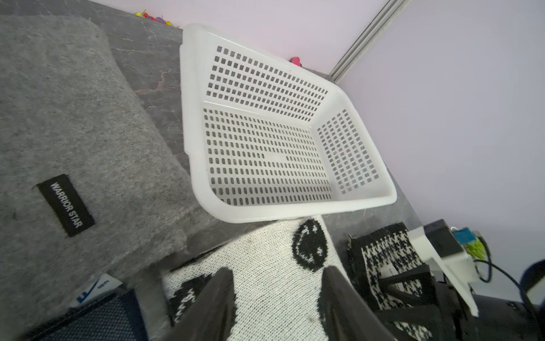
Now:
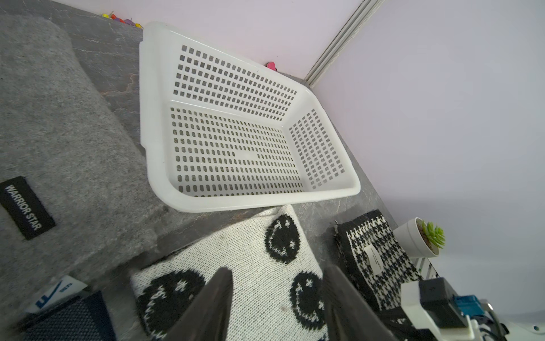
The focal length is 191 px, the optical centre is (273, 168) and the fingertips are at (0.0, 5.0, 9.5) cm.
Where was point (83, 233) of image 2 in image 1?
[119, 232]
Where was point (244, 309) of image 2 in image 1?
[272, 317]
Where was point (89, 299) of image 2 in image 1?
[124, 297]
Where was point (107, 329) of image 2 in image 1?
[140, 328]
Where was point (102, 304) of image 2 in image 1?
[135, 302]
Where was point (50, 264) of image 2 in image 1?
[90, 261]
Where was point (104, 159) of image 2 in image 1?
[138, 159]
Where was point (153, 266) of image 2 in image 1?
[184, 269]
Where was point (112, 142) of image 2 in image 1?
[145, 141]
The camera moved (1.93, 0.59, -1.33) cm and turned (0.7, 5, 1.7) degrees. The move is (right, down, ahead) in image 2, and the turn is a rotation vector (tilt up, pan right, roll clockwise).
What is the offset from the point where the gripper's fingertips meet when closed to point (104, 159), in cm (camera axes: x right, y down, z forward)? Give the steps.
In image 1: (138, 159)
Lens distortion: small
Without the rotation = (138, 159) rotated by (-0.7, -5, -1.7) degrees = (111, 165)
Parallax in x = 111 - 104 = 7 px, too small to triangulate
Depth by eye ≈ 19.1 cm
Right of the camera = (x - centre x) * depth / focal length = (104 - 273) * 19.1 / 191 = -16.9 cm
Down from the camera = (y - centre y) * depth / focal length = (159 - 168) * 19.1 / 191 = -0.9 cm
Offset = (right, down, depth) - fingertips = (-16.9, -0.9, 19.1) - (0.0, 5.0, 9.5) = (-16.9, -5.9, 9.6) cm
Between the fingers? no
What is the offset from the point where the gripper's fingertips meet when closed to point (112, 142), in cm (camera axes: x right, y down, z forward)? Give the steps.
In image 1: (145, 141)
Lens distortion: small
Without the rotation = (145, 141) rotated by (-0.7, -5, -1.7) degrees = (119, 146)
Parallax in x = 119 - 112 = 7 px, too small to triangulate
Depth by eye ≈ 20.4 cm
Right of the camera ≈ -17.3 cm
Down from the camera ≈ -2.5 cm
Offset = (right, down, depth) - fingertips = (-17.3, -2.5, 20.4) - (0.0, 5.0, 9.5) = (-17.3, -7.5, 10.9) cm
Between the fingers? no
